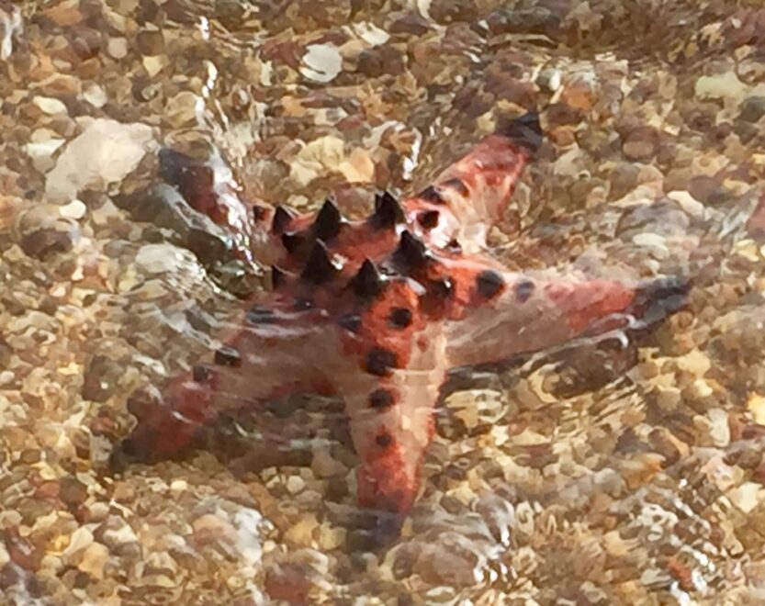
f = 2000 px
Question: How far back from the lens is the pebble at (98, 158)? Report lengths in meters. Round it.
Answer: 0.70

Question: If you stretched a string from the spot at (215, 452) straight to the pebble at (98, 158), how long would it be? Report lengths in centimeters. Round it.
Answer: 14

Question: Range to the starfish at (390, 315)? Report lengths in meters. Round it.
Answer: 0.60

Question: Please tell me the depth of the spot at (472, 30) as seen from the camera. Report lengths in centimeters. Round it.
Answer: 74

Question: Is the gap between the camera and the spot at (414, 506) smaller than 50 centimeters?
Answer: No

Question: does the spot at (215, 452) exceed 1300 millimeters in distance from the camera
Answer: No

